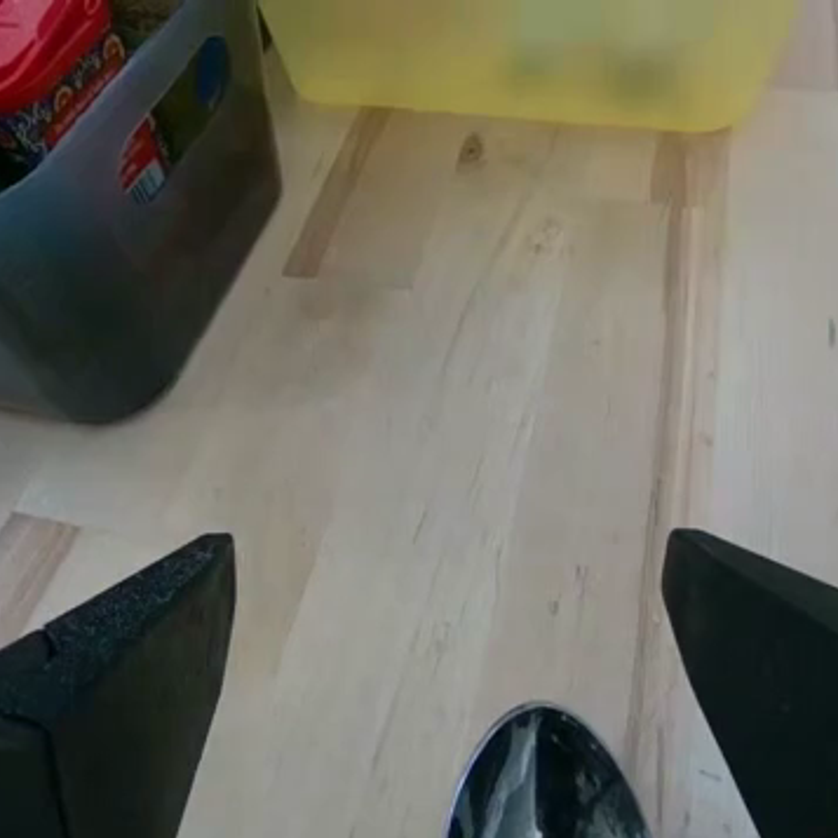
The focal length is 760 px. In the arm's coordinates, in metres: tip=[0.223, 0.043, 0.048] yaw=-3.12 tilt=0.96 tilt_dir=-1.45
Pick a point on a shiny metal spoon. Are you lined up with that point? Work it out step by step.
Shiny metal spoon: pixel (545, 789)
Spot straight below the gripper: (475, 689)
Gap right in the image ≈ 0.012 m
Gap up in the image ≈ -0.023 m
Image right, in the arm's axes = (cos(yaw), sin(yaw)) = (cos(-3.12), sin(-3.12)) = (-1.000, -0.022)
Image up, in the arm's axes = (-sin(yaw), cos(yaw)) = (0.022, -1.000)
Move = gap right · image right + gap up · image up = 0.012 · (-1.000, -0.022) + (-0.023) · (0.022, -1.000) = (-0.013, 0.023) m
Target = tip + move = (0.223, 0.043) + (-0.013, 0.023) = (0.210, 0.066) m
Distance to move = √((-0.013)² + 0.023²) = 0.026 m
Lined up (within 0.02 m)? 0.026 ≥ 0.02, so no
